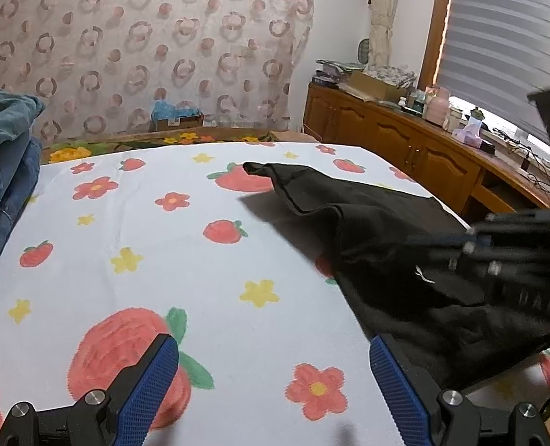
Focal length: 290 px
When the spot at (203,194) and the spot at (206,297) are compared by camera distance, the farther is the spot at (203,194).
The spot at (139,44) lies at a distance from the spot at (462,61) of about 187.8 cm.
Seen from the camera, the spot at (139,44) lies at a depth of 138.1 cm.
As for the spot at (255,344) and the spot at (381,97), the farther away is the spot at (381,97).
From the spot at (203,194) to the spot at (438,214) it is 26.0 cm.
